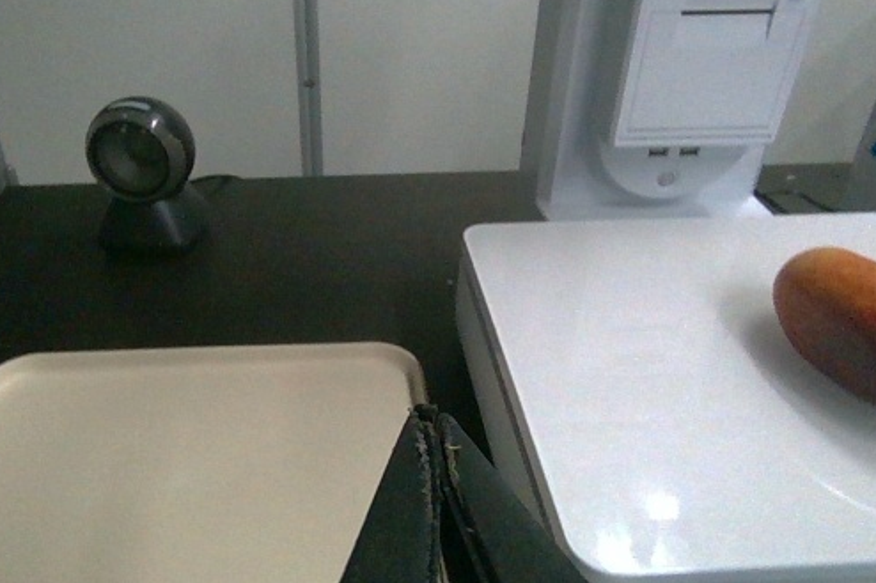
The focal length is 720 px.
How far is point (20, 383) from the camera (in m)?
0.49
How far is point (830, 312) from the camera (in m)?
0.34
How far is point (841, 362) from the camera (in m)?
0.33
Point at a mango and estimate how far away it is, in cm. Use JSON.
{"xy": [853, 325], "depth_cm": 32.6}
